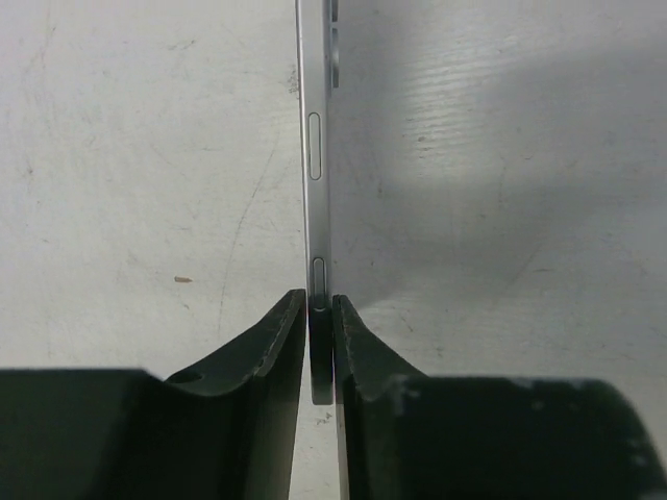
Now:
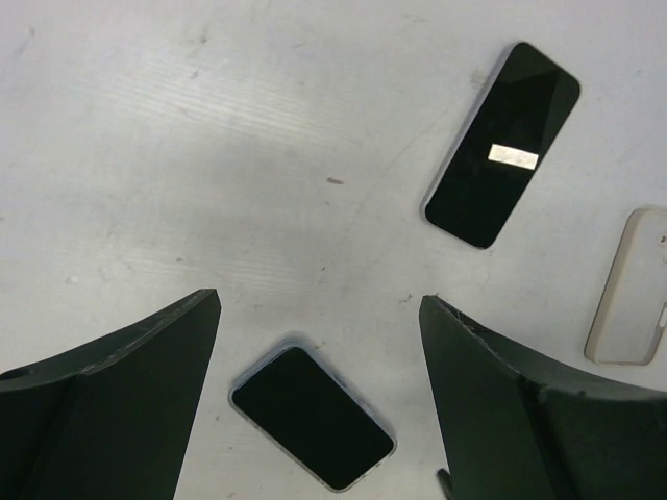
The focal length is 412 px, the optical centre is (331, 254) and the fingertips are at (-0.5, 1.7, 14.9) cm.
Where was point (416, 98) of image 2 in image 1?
[227, 148]
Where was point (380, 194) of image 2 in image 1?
[235, 286]
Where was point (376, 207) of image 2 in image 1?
[237, 304]
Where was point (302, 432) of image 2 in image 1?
out of view
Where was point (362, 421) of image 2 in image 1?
out of view
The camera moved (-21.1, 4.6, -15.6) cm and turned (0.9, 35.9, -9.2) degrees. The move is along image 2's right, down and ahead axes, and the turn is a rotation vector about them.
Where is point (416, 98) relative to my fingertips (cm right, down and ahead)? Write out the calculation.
In image 1: (227, 148)
Lens distortion: small
Without the rotation = (227, 148) rotated by (-0.9, -35.9, 9.2) degrees = (-123, 56)
Shift in x = -123 - 416 = -539 px
Pixels from centre = -123 - 331 = -454 px
Depth = (focal length * move right - pixels from centre * move ahead) / shift = (412 * (-21.1) - (-454) * (-15.6)) / (-539) = (-8693.2 - 7082.4) / (-539) = -15775.6 / (-539) = 29.3 cm
Right of the camera = (x - centre x) * depth / focal length = (416 - 331) * 29.3 / 412 = 6.0 cm
Down from the camera = (y - centre y) * depth / focal length = (98 - 254) * 29.3 / 412 = -11.1 cm
Offset = (right, down, depth) - fingertips = (6.0, -11.1, 29.3) - (-0.5, 1.7, 14.9) = (6.5, -12.8, 14.4) cm
Would closing now pinch that exact spot? no
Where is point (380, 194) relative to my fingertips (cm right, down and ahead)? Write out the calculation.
In image 1: (235, 286)
Lens distortion: small
Without the rotation = (235, 286) rotated by (-0.9, -35.9, 9.2) degrees = (-150, 258)
Shift in x = -150 - 380 = -530 px
Pixels from centre = -150 - 331 = -481 px
Depth = (focal length * move right - pixels from centre * move ahead) / shift = (412 * (-21.1) - (-481) * (-15.6)) / (-530) = (-8693.2 - 7503.6) / (-530) = -16196.8 / (-530) = 30.6 cm
Right of the camera = (x - centre x) * depth / focal length = (380 - 331) * 30.6 / 412 = 3.6 cm
Down from the camera = (y - centre y) * depth / focal length = (194 - 254) * 30.6 / 412 = -4.5 cm
Offset = (right, down, depth) - fingertips = (3.6, -4.5, 30.6) - (-0.5, 1.7, 14.9) = (4.1, -6.2, 15.7) cm
Would closing now pinch that exact spot? no
